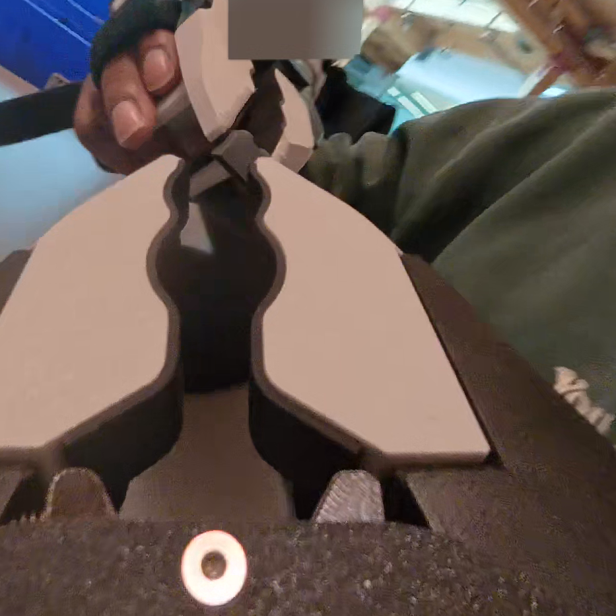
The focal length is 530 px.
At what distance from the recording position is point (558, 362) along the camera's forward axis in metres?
0.253

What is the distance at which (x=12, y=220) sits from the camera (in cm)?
31.7

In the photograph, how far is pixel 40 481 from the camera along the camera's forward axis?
0.206 ft

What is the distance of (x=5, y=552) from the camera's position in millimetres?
51

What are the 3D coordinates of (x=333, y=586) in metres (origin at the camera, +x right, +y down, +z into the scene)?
(0.002, 0.024, 0.055)

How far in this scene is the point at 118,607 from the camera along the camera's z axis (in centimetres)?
5.1

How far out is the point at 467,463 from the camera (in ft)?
0.235

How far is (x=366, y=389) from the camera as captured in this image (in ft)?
0.251

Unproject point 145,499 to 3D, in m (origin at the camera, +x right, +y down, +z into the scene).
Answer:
(-0.074, 0.081, 0.248)

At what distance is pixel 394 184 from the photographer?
403 mm

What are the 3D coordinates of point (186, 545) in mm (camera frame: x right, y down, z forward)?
(-12, 22, 55)

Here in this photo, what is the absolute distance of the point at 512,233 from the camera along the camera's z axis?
31.5 cm
